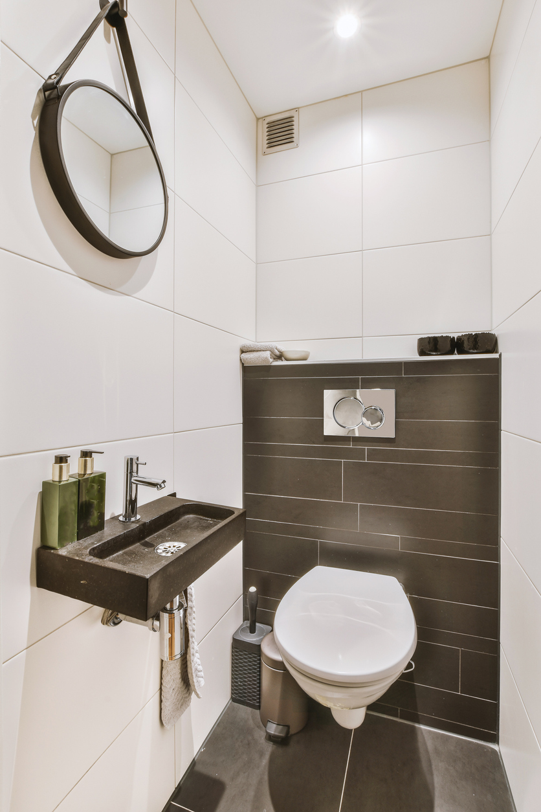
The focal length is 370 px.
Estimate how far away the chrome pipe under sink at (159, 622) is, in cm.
87.6
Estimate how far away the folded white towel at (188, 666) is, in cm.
99.0
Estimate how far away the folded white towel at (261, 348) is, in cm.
155.1
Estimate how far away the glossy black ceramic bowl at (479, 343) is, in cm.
131.0
